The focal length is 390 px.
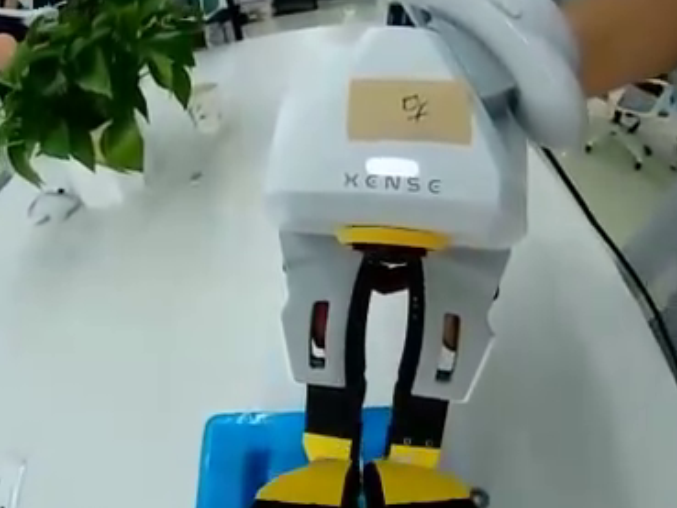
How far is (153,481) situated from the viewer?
22.1 centimetres

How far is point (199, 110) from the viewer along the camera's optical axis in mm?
608

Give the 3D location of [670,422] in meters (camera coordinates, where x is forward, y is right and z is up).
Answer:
(0.192, 0.252, -0.123)

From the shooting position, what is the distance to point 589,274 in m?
0.312

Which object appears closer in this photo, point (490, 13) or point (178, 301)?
point (490, 13)

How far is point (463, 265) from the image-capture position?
0.437 feet

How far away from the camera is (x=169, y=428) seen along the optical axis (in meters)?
0.253

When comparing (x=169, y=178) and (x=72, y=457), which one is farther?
(x=169, y=178)

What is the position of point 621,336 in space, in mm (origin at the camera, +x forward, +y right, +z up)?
(258, 237, -65)

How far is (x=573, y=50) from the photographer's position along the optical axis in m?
0.071

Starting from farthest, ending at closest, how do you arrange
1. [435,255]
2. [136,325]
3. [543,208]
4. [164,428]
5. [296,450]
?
[543,208] → [136,325] → [164,428] → [296,450] → [435,255]

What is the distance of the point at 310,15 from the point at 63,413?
19.203 ft

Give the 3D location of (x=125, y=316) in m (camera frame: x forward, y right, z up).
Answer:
(0.345, -0.215, -0.058)

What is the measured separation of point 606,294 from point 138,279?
0.470 metres

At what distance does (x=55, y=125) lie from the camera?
13.43 inches

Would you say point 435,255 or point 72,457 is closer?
point 435,255

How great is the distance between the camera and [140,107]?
1.379ft

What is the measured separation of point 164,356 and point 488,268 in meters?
0.280

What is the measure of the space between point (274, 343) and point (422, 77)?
262mm

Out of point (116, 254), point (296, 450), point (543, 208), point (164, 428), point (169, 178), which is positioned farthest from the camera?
point (169, 178)

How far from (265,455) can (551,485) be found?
191 mm

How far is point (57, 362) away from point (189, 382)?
172mm

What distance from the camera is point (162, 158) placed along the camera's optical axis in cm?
60.2
